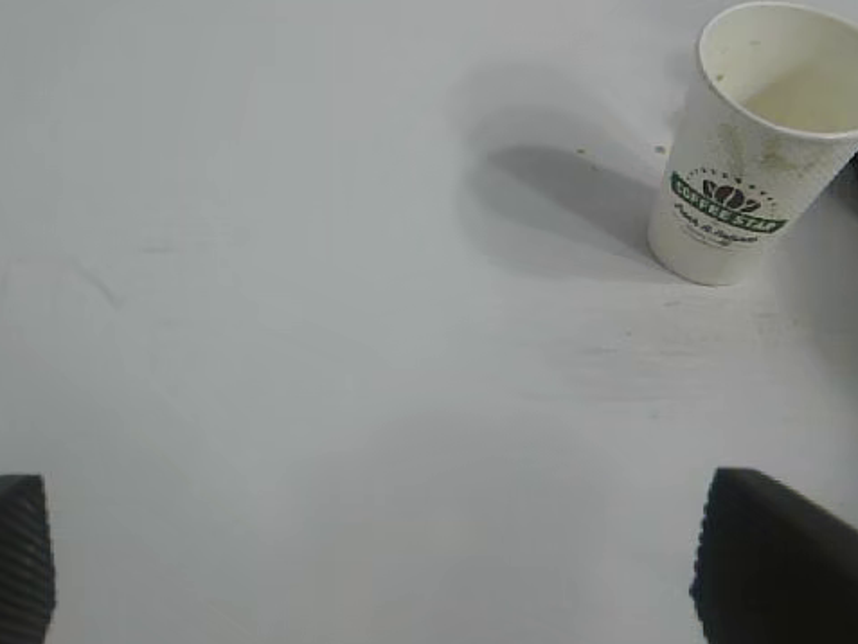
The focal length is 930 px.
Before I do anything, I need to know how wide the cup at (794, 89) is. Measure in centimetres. I'd put it at 7.2 cm.
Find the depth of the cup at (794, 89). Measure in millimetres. Depth: 448 mm.
